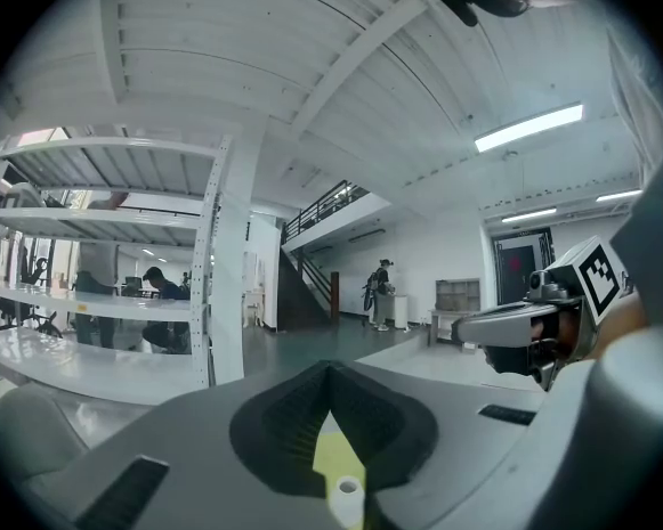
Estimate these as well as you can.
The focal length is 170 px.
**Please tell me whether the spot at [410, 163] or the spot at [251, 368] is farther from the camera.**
The farther one is the spot at [410, 163].

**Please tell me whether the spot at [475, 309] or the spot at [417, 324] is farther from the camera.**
The farther one is the spot at [417, 324].

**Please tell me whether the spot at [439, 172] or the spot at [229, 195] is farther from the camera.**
The farther one is the spot at [439, 172].

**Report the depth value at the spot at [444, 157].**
That's 6.2 feet.

